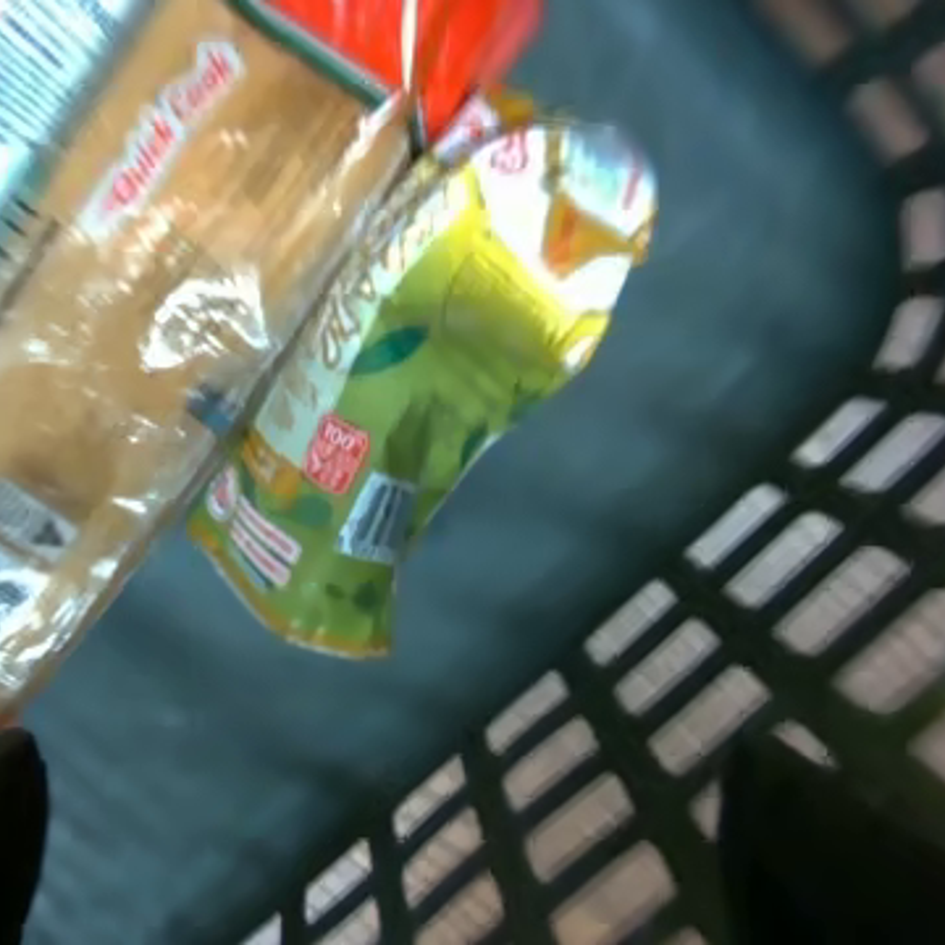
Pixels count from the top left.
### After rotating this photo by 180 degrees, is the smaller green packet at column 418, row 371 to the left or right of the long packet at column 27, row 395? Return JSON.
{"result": "left"}

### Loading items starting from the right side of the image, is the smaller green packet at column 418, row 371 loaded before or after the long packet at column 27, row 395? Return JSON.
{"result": "before"}

